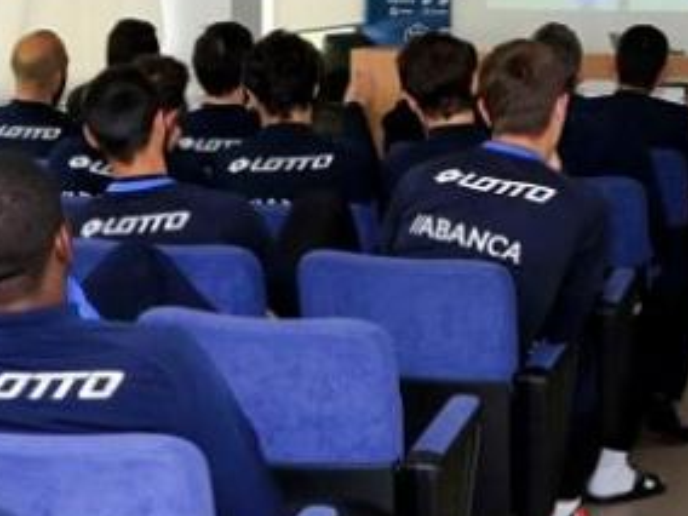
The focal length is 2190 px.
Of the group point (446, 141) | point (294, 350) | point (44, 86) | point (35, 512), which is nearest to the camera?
point (35, 512)

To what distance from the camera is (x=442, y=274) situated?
176 inches

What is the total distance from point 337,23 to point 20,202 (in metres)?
12.1

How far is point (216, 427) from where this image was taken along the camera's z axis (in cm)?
300

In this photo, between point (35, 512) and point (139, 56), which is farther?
point (139, 56)

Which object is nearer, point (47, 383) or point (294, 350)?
point (47, 383)

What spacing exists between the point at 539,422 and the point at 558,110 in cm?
77

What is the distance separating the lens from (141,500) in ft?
8.98

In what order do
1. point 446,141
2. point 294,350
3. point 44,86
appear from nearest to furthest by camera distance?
1. point 294,350
2. point 446,141
3. point 44,86

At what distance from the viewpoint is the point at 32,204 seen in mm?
2967

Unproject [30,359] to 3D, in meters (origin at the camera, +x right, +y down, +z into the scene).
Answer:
(-0.43, 0.14, 3.00)

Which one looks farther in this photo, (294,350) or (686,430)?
(686,430)

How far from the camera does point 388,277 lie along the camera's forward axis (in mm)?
4493

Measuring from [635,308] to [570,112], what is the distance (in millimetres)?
1407

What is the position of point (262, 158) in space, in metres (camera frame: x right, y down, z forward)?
(-0.22, -0.27, 5.93)

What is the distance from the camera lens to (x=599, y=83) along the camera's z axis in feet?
33.3

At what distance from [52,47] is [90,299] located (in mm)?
3243

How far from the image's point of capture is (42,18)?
426 inches

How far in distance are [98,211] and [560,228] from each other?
1.01 metres

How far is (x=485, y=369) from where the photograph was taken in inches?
179

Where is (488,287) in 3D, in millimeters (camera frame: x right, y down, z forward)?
(291, 58, 4453)

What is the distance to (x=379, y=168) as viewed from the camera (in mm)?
6245

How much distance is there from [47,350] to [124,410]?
14cm
